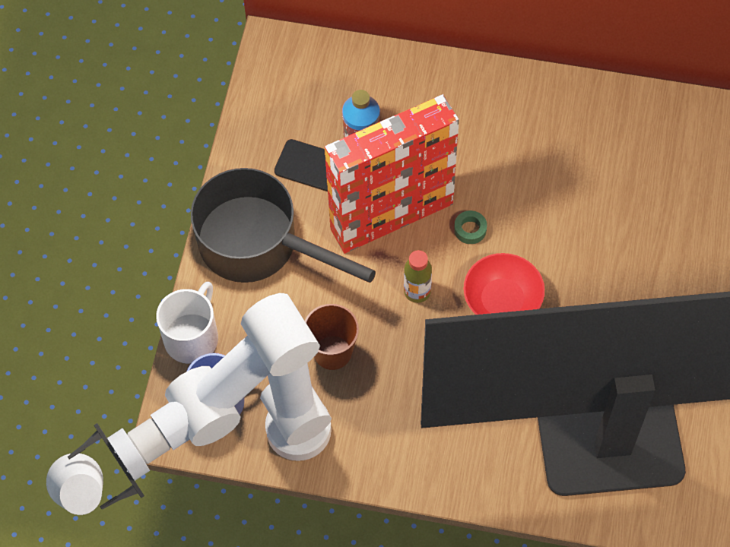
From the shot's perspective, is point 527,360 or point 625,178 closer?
point 527,360

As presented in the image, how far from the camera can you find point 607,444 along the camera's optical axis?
2.60 m

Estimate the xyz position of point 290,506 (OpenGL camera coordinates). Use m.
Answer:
(-0.158, -0.496, -3.563)

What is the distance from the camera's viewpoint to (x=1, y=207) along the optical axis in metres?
3.90

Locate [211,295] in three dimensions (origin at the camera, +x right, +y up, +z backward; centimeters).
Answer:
(-25.4, -3.6, -276.2)

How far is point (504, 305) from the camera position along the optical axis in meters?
2.78

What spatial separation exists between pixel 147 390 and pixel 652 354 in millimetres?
846

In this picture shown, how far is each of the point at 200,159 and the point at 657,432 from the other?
63.75 inches

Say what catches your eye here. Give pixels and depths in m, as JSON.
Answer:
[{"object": "pot", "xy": [253, 228], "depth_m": 2.852}, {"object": "box", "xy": [391, 173], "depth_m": 2.669}]

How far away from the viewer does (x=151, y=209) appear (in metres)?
3.89

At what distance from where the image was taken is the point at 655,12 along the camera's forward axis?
111.66 inches

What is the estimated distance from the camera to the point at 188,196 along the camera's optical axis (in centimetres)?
390.1

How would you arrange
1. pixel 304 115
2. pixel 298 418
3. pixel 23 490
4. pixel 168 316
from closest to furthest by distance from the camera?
1. pixel 298 418
2. pixel 168 316
3. pixel 304 115
4. pixel 23 490

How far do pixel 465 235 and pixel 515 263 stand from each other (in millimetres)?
99

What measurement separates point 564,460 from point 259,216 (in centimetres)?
66.6

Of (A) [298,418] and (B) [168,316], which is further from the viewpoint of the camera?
(B) [168,316]

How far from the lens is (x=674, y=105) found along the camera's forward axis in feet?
9.69

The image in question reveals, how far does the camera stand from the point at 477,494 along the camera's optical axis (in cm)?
264.0
